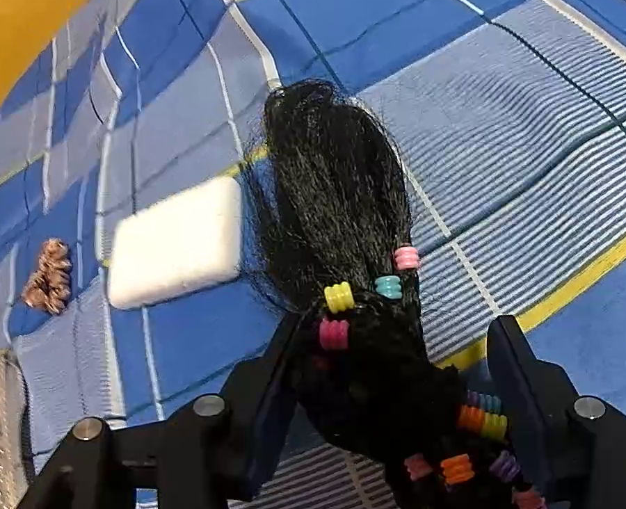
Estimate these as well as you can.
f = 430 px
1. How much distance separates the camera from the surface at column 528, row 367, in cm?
8.6
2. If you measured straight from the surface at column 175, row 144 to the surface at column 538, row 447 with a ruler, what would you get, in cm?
29.8
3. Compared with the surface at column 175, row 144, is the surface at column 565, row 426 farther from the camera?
No
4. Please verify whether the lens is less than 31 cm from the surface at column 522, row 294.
Yes
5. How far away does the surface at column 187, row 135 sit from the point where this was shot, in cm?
29.8
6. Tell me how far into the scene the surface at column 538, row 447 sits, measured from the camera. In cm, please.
6.8
